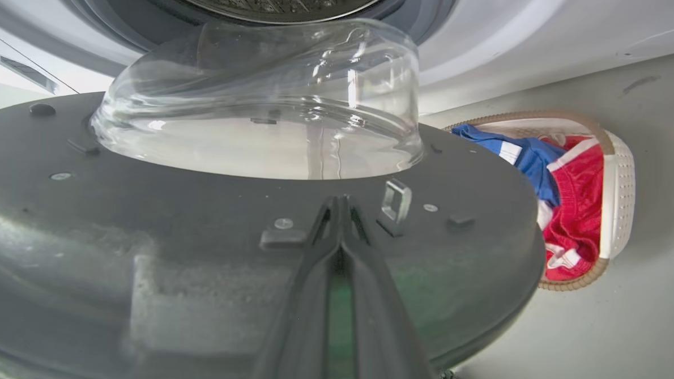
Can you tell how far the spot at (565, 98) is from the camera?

It's 45.6 centimetres away.

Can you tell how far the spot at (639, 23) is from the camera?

It's 24.6 centimetres away.

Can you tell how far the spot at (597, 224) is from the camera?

It's 35.5 centimetres away.

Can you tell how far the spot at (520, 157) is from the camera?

It's 45.1 centimetres away.

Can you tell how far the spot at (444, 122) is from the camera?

It's 66.9 centimetres away.

